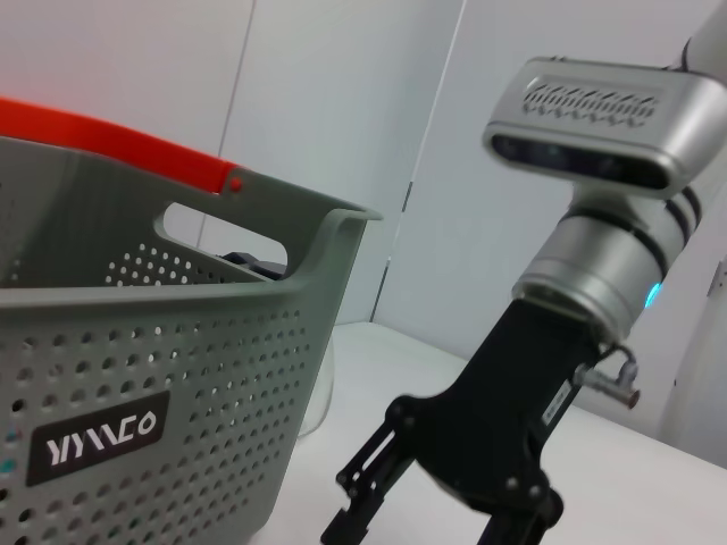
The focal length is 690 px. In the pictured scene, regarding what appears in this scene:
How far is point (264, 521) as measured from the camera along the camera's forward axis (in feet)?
1.268

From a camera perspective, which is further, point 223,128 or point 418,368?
point 418,368

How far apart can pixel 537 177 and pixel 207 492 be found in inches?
26.73

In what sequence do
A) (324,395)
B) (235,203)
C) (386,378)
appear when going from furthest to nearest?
1. (386,378)
2. (324,395)
3. (235,203)

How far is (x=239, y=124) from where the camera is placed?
0.633 metres

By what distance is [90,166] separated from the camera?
0.484m

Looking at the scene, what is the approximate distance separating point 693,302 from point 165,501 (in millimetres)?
708

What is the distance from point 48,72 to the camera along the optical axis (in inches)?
18.29

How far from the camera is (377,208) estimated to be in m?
0.906

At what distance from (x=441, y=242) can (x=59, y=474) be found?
2.462 ft

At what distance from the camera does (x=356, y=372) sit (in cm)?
74.4

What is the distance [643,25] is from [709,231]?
25.3cm

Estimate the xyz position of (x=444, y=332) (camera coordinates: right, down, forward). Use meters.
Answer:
(0.121, 0.076, 0.949)

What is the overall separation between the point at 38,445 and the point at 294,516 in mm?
238

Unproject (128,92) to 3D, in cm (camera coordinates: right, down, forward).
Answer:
(-17.1, -13.9, 52.3)

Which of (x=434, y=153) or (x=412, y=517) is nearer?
(x=412, y=517)

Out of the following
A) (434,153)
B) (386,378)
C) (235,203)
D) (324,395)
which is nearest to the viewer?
(235,203)

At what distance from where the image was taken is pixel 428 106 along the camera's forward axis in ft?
3.047

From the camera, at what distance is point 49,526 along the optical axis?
0.784 ft

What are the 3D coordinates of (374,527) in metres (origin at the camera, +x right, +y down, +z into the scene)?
(0.011, 0.161, 0.445)

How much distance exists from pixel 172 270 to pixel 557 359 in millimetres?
278

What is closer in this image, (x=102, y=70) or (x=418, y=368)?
(x=102, y=70)

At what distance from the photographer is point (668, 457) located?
2.501ft
